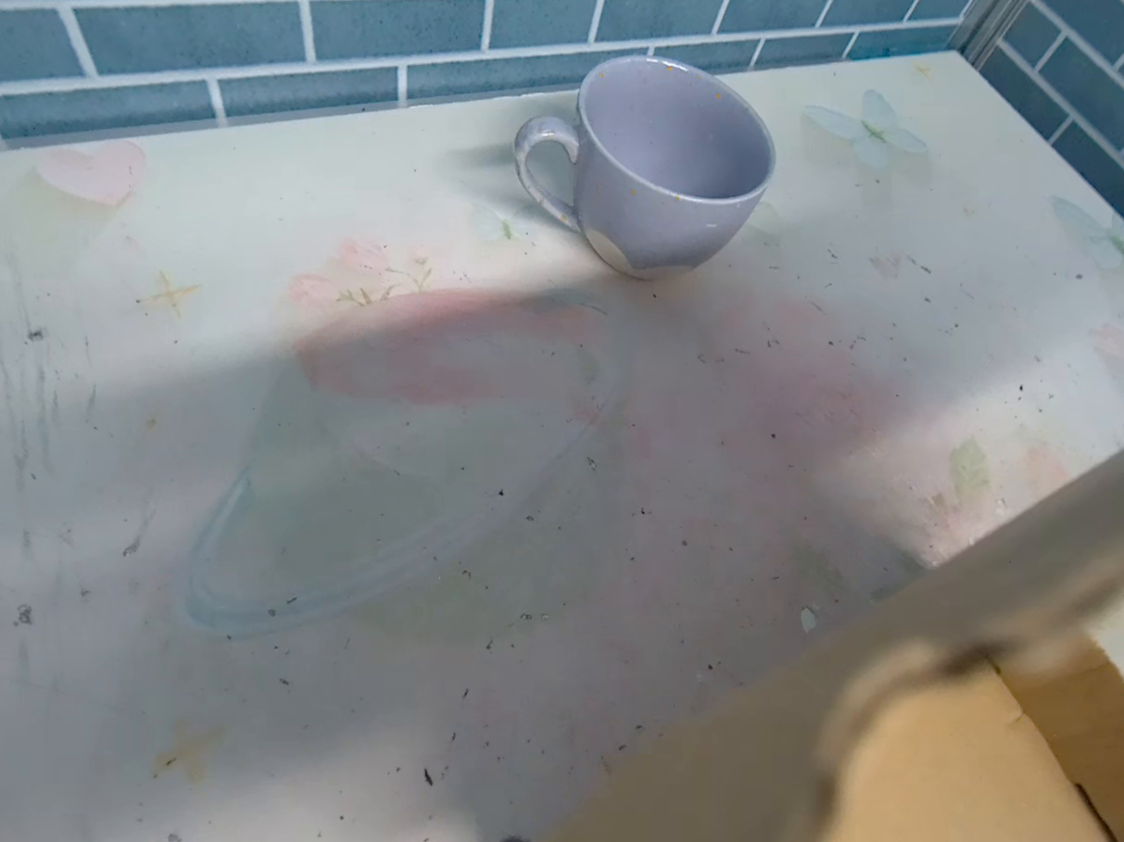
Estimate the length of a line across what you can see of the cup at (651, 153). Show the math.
Actual size ≈ 12.2 cm
Edge pixels: (583, 233), (716, 78)
Apparent size = √((716 - 583)² + (233 - 78)²) = 204 px
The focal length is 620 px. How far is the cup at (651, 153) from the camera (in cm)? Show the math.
Distance from the camera = focal length · actual size / apparent size = 620 · 12.2 / 204 = 37.1 cm
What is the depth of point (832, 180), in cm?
50.2
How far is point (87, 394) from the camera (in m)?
0.291
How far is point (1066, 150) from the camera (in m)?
0.665
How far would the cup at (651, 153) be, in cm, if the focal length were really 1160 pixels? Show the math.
Distance from the camera = focal length · actual size / apparent size = 1160 · 12.2 / 204 = 69.4 cm
